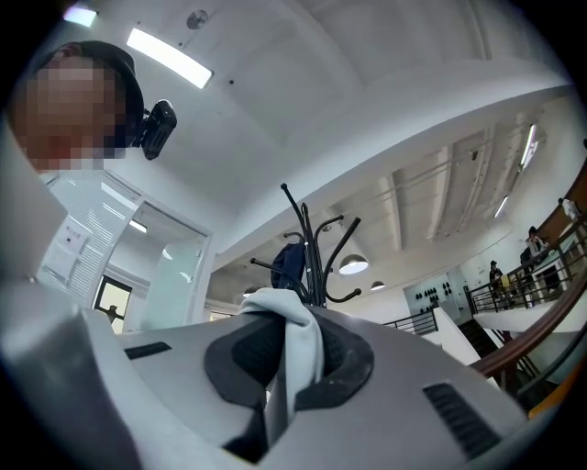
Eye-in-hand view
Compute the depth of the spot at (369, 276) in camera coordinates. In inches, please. The camera is 194.1 inches from the spot at (369, 276).
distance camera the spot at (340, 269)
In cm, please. 228.7 centimeters.
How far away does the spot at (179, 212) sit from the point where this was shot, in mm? Its depth is about 1403 millimeters.
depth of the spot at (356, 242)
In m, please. 4.098 meters, roughly.
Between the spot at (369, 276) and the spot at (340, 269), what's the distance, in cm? I'd say 354.9 centimeters.
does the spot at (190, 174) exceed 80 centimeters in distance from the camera Yep
